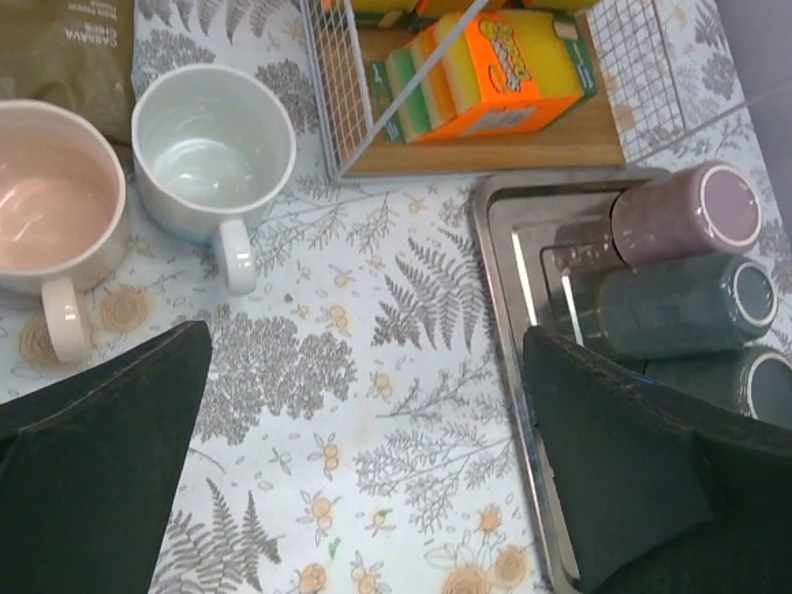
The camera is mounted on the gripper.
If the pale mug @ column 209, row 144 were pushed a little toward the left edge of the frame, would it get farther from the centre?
yes
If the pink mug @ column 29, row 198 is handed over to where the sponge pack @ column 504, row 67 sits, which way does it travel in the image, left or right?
right
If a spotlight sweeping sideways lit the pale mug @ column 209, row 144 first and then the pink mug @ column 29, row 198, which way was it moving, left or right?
left
